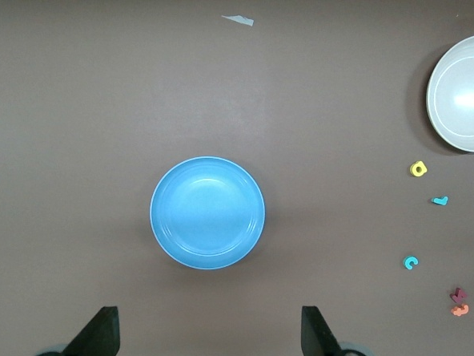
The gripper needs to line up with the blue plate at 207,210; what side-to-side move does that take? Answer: Around 1.2in left.
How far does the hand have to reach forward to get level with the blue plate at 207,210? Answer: 15.4in along the approach axis.
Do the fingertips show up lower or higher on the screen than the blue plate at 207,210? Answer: The fingertips are lower in the image.
